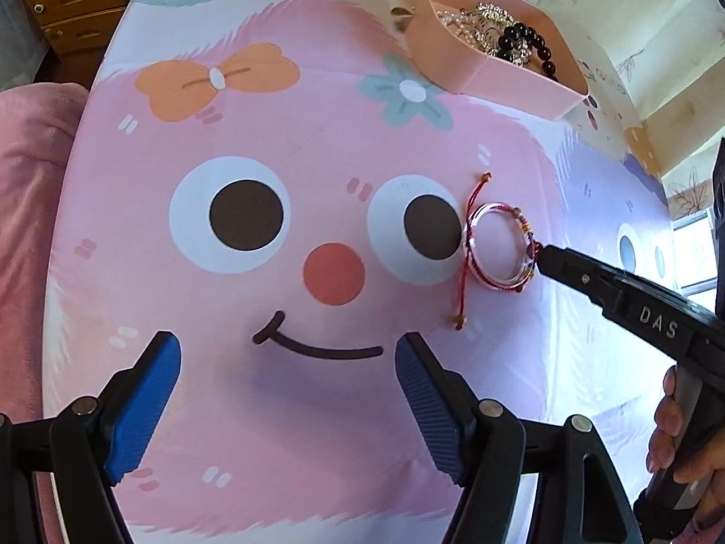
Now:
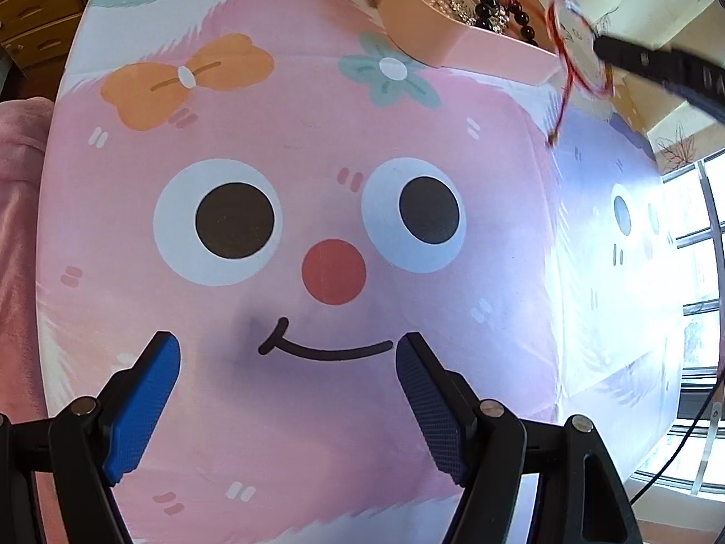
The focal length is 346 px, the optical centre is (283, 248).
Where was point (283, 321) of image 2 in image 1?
[280, 314]
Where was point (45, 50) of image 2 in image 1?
[83, 39]
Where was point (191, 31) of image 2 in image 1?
[226, 37]
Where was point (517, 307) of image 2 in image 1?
[511, 331]
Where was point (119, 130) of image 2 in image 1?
[149, 120]
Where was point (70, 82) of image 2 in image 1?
[108, 71]
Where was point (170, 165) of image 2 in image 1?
[192, 157]
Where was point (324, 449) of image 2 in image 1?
[304, 444]
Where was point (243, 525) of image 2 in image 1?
[214, 512]
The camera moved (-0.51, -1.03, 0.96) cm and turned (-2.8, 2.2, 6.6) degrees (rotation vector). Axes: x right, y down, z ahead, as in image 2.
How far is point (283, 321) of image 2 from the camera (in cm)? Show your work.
Same point in image 1: (280, 314)
Lens distortion: small
Without the rotation = (280, 314) rotated by (2.8, -2.2, -6.6) degrees = (273, 297)
Disparity in y = 297 - 321 = -24 px
Pixels from centre = 297 - 248 = 49 px
Depth = (focal length * move down - pixels from centre * move ahead) / disparity = (346 * (-1.03) - 49 * 0.96) / (-24) = (-356.38 - 47.04) / (-24) = -403.42 / (-24) = 16.8 cm
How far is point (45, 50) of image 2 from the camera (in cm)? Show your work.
Same point in image 1: (83, 39)
Lens distortion: too large to triangulate
Depth: about 77.6 cm
